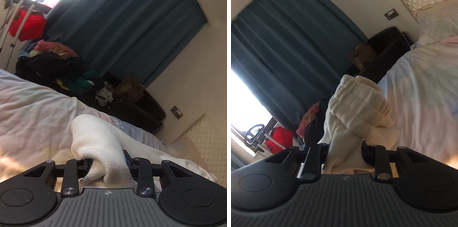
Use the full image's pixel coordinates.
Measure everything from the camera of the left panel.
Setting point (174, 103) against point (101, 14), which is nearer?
point (101, 14)

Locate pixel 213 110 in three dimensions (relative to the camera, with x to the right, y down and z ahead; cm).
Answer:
(101.7, -4.5, 104.3)

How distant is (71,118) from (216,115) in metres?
1.30

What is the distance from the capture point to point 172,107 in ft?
4.81

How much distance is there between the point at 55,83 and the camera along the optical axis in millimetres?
897

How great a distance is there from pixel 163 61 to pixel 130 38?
0.62 m

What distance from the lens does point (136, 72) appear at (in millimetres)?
1701

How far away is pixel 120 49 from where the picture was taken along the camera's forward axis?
141.4 centimetres

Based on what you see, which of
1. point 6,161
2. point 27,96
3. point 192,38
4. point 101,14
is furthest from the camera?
point 192,38

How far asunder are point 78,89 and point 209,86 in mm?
1369

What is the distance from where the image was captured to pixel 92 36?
48.68 inches

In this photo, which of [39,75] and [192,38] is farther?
[192,38]

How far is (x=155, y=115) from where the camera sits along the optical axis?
4.842 feet

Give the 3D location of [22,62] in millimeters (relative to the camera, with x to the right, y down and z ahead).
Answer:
(-725, -426, 798)

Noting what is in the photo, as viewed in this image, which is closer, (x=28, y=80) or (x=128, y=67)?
(x=28, y=80)

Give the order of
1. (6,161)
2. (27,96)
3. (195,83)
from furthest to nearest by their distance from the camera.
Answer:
(195,83) > (27,96) > (6,161)

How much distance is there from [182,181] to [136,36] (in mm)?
1602

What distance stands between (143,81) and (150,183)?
6.195 ft

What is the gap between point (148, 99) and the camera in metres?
1.64

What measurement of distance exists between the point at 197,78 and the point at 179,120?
1.908 ft

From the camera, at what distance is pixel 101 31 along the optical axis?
122.0 cm

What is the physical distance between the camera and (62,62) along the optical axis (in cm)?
86.1

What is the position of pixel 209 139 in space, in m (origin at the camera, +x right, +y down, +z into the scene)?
(0.865, 0.218, 0.918)
